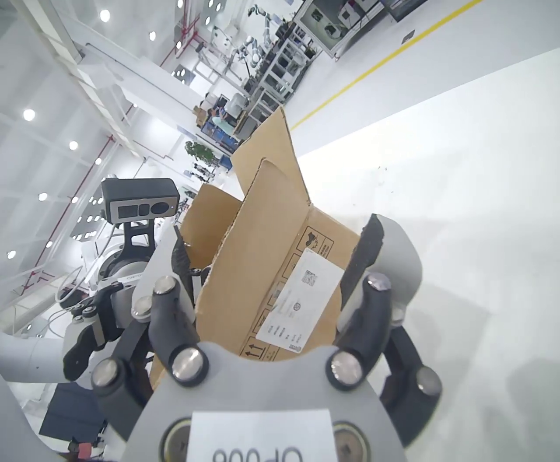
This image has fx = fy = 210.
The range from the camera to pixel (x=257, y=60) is 4.46 m.
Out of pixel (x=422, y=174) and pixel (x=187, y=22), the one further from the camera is pixel (x=187, y=22).
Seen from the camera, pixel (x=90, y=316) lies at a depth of 0.17 m.
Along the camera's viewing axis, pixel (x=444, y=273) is 0.24 m out.
